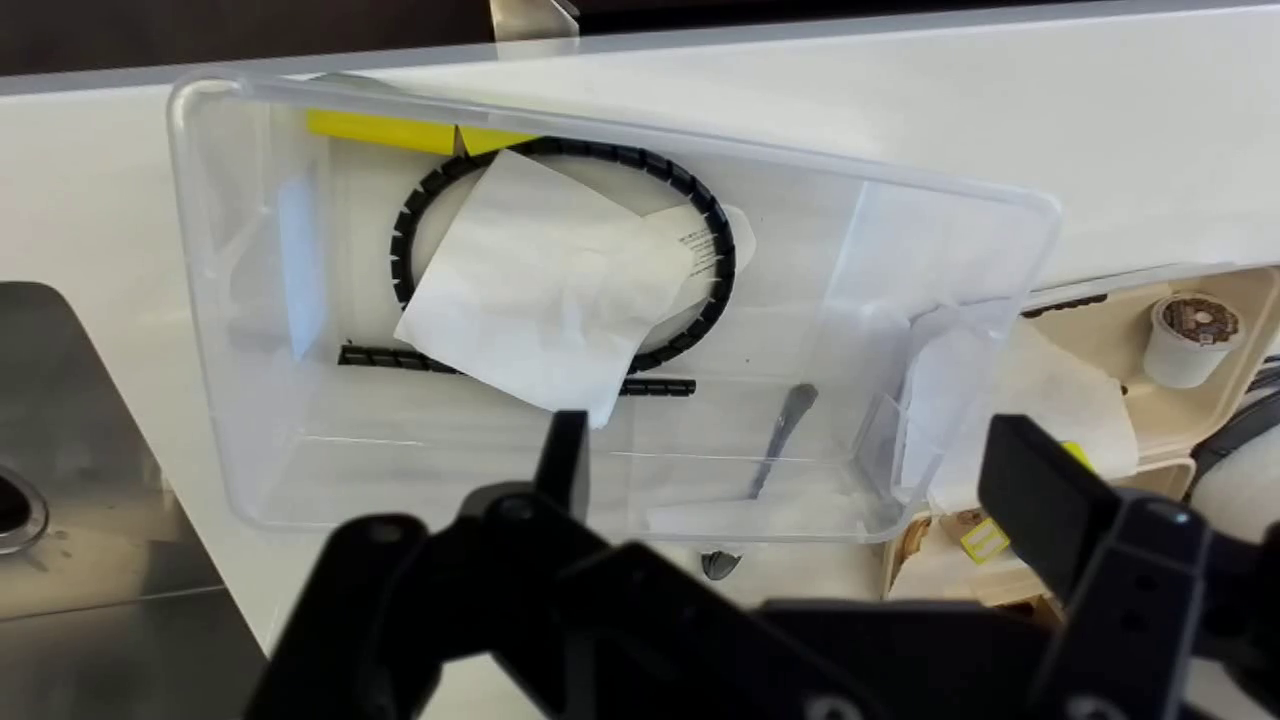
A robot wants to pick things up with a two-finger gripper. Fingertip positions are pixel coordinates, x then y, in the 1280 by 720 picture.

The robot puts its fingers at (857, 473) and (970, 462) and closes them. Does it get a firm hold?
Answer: Yes

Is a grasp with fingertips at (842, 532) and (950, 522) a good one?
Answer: No

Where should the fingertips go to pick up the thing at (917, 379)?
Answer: [[856, 457], [980, 445]]

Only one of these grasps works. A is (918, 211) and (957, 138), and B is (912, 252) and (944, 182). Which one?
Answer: A

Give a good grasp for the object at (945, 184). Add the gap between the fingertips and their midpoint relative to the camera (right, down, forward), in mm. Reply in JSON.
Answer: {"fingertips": [[935, 202], [959, 150]], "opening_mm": 29, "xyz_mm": [164, -101, 400]}

